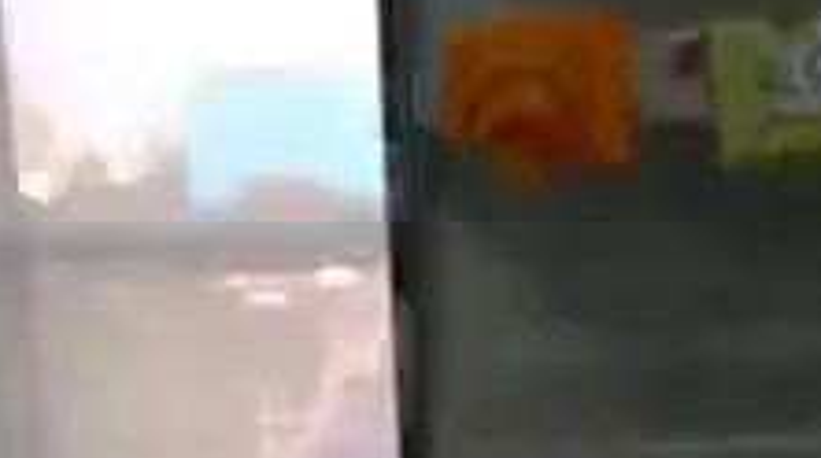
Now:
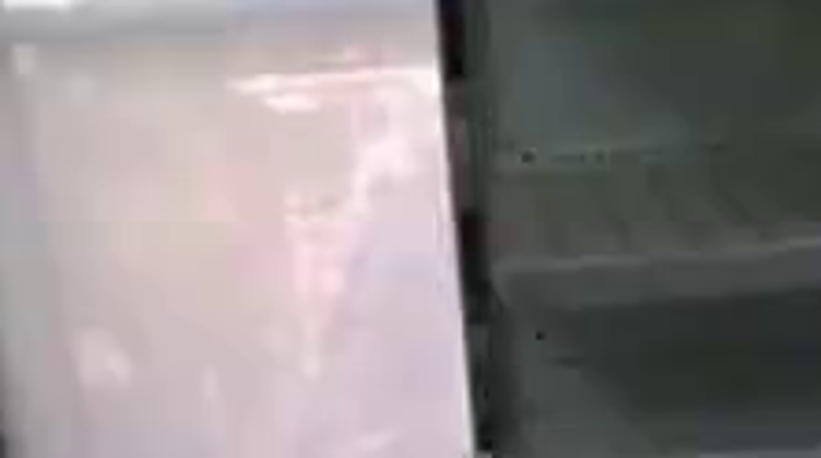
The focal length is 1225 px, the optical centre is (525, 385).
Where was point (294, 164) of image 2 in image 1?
[266, 366]
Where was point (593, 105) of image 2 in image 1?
[524, 327]
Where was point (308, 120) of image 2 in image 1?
[282, 328]
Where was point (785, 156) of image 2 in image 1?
[684, 376]
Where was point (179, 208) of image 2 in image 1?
[163, 400]
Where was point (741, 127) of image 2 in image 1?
[649, 350]
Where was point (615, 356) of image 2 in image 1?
out of view
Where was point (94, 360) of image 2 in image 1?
out of view
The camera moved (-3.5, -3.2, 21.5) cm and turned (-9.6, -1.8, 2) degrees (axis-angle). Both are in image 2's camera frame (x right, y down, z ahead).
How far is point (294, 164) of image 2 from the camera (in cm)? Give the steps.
Match in image 1: (266, 366)
Lens distortion: small
Corrected for the turn = (266, 366) rotated by (9.6, 1.8, -2) degrees = (298, 168)
Disparity in x = 298 − 294 = 4 px, too small to triangulate
Estimated depth ≈ 155.9 cm
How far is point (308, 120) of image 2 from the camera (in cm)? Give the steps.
Match in image 1: (282, 328)
Lens distortion: small
Corrected for the turn = (282, 328) rotated by (9.6, 1.8, -2) degrees = (312, 128)
Disparity in y = 128 − 120 = 8 px, too small to triangulate
Estimated depth ≈ 153.9 cm
